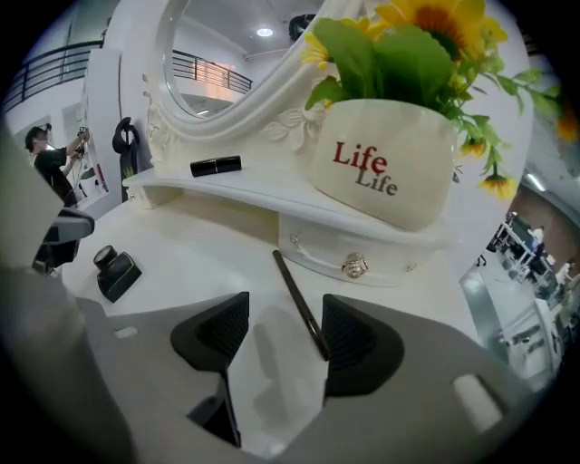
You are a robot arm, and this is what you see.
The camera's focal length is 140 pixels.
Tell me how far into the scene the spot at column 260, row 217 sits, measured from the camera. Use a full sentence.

Seen from the camera, the spot at column 260, row 217 lies at a depth of 0.251m.

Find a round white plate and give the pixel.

I can't spot any round white plate.

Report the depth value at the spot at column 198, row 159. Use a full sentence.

The picture puts the spot at column 198, row 159 at a depth of 0.269m.

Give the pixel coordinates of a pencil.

column 293, row 289

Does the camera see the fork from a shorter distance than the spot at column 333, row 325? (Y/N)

There isn't a fork in this view.

